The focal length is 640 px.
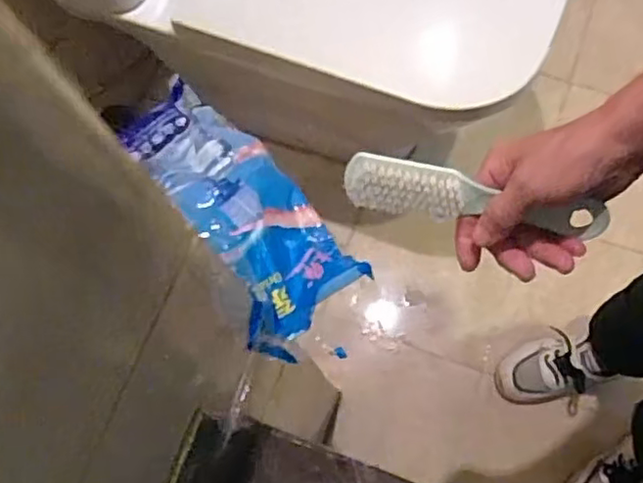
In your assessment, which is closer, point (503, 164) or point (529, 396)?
point (503, 164)

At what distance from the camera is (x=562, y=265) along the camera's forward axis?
0.401 meters

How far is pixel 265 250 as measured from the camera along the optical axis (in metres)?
0.467

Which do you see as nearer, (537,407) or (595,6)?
(537,407)

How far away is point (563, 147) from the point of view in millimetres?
375

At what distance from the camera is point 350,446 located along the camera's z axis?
3.739 ft

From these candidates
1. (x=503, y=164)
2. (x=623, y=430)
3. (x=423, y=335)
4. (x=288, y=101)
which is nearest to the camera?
(x=503, y=164)

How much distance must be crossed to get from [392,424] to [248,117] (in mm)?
694

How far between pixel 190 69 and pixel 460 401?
79.4cm

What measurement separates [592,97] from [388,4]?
1.734ft

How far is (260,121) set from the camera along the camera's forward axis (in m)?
1.394

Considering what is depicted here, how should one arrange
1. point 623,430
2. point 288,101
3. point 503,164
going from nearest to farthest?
1. point 503,164
2. point 623,430
3. point 288,101

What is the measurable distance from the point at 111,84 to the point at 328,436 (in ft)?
2.444

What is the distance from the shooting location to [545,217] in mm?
413

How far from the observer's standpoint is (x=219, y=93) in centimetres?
130.6

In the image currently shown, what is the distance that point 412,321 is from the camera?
120.9cm

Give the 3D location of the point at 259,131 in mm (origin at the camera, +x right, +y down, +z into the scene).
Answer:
(-135, -240, 1417)

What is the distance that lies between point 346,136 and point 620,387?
2.494ft

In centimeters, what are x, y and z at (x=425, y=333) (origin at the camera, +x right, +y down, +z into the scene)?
(19.4, 17.2, 119.8)

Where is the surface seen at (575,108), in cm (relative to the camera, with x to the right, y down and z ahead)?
(58.1, -30.4, 144.6)

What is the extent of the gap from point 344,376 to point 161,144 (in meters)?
0.751

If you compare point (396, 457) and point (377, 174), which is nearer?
point (377, 174)

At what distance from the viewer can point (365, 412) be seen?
116.3cm
